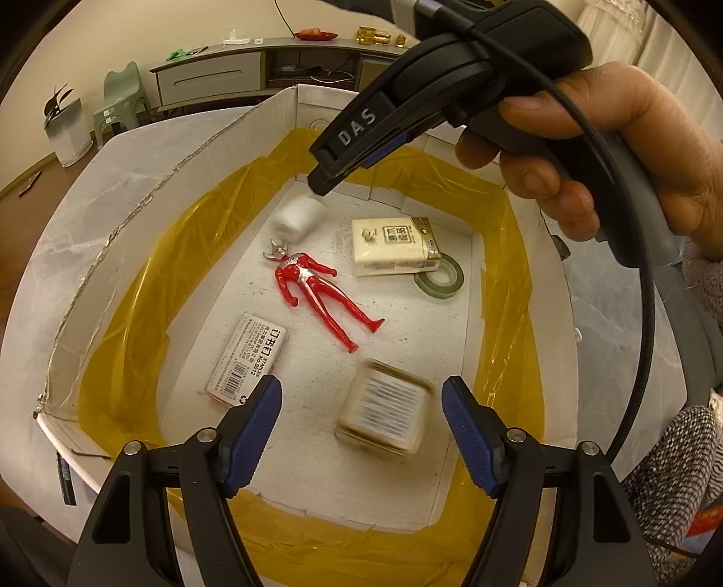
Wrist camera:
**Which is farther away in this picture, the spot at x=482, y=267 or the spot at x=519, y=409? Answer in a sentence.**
That's the spot at x=482, y=267.

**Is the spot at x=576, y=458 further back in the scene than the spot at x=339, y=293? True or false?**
false

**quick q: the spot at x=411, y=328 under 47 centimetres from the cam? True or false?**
true

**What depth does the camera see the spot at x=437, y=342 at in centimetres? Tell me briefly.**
22.7 centimetres, roughly.

